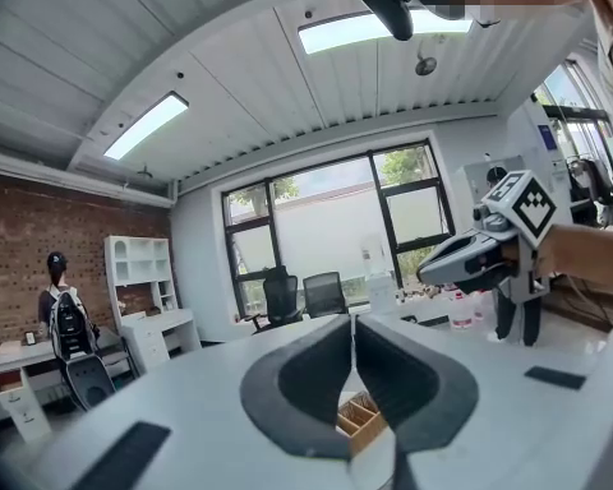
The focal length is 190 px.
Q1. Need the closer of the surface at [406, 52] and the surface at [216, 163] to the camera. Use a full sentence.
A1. Looking at the surface at [406, 52] and the surface at [216, 163], what sits nearer the lens is the surface at [406, 52].

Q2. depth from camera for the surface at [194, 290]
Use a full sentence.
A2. In this image, the depth of the surface at [194, 290] is roughly 3.33 m.

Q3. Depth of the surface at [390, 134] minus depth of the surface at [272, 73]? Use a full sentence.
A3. Relative to the surface at [272, 73], the surface at [390, 134] is further back by 0.83 m.

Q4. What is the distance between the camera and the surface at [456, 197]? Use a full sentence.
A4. From the viewpoint of this photo, the surface at [456, 197] is 1.93 m away.

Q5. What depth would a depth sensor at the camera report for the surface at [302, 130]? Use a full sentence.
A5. The surface at [302, 130] sits 2.45 m from the camera.

